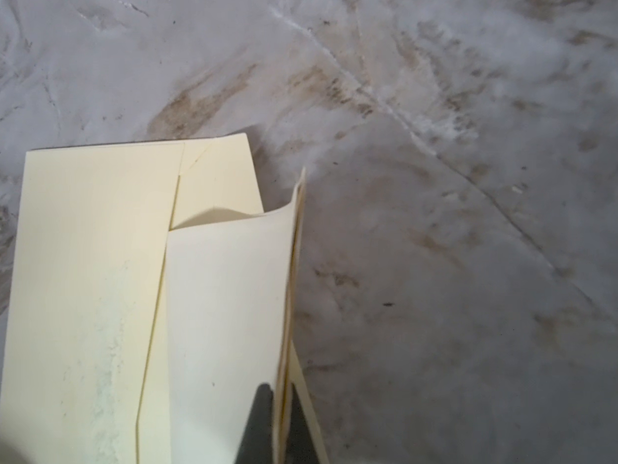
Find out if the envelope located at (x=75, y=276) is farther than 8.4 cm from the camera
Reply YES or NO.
YES
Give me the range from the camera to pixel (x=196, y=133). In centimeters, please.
13.8 cm
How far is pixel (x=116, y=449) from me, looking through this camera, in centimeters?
13.6 cm
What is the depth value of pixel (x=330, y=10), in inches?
5.0 in
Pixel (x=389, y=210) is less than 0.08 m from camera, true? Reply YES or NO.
NO
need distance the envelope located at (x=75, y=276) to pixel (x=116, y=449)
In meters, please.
0.071 m
